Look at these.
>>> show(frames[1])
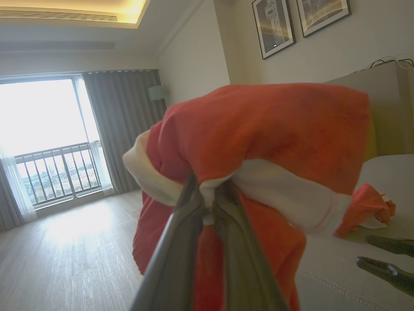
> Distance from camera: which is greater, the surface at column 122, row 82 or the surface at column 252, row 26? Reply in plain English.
Depth comparison of the surface at column 122, row 82 and the surface at column 252, row 26: the farther is the surface at column 122, row 82.
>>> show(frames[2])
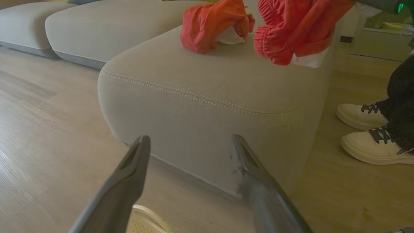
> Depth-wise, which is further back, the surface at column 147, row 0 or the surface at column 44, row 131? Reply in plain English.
Ranking the surface at column 147, row 0 and the surface at column 44, row 131 by depth, the farther comes out as the surface at column 147, row 0.
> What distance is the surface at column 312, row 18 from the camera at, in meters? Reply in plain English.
Measured from the camera, the surface at column 312, row 18 is 0.21 meters away.
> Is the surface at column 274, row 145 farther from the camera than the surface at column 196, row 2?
no
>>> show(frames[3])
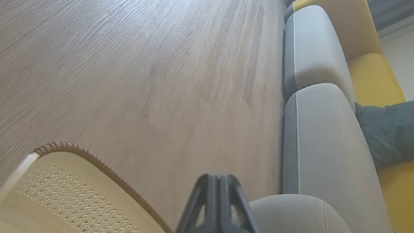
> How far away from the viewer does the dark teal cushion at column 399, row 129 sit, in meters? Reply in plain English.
The estimated depth of the dark teal cushion at column 399, row 129 from the camera is 1.79 meters.
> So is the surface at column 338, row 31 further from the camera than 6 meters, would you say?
no
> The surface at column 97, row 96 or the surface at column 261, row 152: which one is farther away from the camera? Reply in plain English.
Between the surface at column 97, row 96 and the surface at column 261, row 152, the one lying at greater depth is the surface at column 261, row 152.
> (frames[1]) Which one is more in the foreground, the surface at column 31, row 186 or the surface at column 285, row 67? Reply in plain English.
Of the two, the surface at column 31, row 186 and the surface at column 285, row 67, the one nearest the camera is the surface at column 285, row 67.
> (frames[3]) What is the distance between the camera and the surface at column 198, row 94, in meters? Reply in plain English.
The distance from the camera to the surface at column 198, row 94 is 1.10 meters.
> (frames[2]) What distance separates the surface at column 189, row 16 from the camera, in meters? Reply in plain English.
The distance from the camera to the surface at column 189, row 16 comes out to 0.46 meters.
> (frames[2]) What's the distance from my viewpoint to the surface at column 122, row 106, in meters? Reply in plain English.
As far as I can tell, the surface at column 122, row 106 is 0.53 meters from the camera.
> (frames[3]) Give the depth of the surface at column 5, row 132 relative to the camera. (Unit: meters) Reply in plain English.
From the lens, the surface at column 5, row 132 is about 0.53 meters away.
